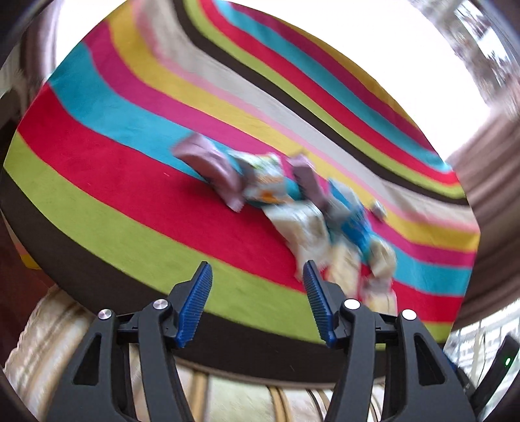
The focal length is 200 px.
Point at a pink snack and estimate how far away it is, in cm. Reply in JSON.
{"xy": [195, 150], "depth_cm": 16.9}
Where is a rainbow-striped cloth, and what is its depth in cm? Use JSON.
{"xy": [114, 217], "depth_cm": 13.8}
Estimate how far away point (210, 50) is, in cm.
27.5
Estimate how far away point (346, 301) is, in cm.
7.6
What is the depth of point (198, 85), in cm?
25.5
